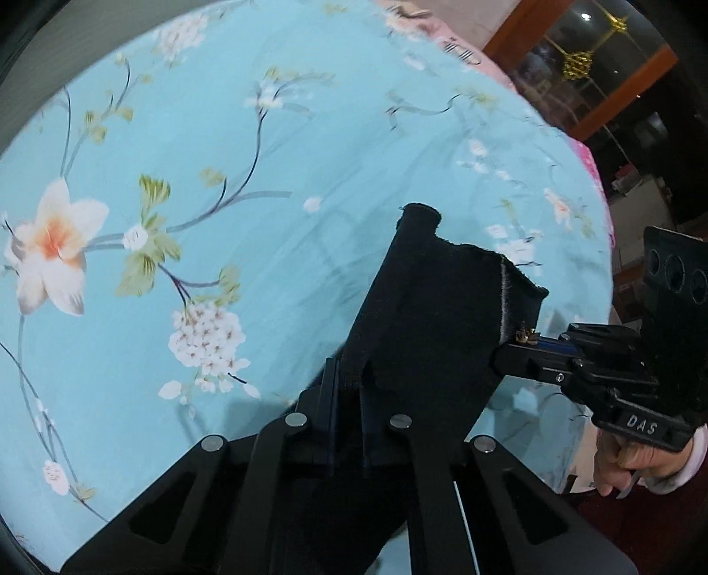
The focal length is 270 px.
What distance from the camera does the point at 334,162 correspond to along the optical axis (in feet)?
0.625

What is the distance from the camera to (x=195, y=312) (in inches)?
5.72

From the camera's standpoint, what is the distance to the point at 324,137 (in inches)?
7.58

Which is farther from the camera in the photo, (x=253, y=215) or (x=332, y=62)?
(x=332, y=62)

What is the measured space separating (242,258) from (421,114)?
23.2cm

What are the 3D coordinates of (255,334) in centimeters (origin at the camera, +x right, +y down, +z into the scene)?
(-5.5, 2.2, 15.3)

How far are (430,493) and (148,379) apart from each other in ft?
0.524

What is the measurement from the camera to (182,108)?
6.32 inches

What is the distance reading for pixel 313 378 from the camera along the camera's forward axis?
0.154 meters

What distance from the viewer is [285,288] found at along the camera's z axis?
164mm

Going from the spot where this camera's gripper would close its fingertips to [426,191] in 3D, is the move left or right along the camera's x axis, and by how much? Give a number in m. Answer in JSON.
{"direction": "right", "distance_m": 0.064}

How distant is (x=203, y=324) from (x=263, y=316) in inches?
1.49

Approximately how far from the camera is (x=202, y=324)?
0.476 feet

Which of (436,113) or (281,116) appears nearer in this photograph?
(281,116)

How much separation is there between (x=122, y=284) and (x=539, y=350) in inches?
10.13

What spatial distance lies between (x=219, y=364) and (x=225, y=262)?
0.205 feet

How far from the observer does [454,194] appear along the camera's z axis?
217mm

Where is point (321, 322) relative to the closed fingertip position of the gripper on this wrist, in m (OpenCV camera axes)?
(-0.017, -0.019, 0.034)

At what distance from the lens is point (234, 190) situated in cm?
16.6

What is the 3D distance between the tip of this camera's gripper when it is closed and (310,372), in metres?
0.035

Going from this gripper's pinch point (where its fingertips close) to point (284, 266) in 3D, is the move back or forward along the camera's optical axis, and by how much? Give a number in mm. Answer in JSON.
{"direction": "forward", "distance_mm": 36}

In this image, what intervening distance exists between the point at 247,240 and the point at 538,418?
0.911 feet

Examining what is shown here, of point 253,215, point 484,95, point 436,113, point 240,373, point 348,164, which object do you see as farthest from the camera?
point 484,95

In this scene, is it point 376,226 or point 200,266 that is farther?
point 376,226

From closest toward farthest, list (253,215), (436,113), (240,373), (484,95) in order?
1. (240,373)
2. (253,215)
3. (436,113)
4. (484,95)

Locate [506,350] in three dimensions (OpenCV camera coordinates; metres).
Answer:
(0.087, 0.030, 0.132)

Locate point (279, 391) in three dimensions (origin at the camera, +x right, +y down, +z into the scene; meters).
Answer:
(-0.040, 0.055, 0.148)
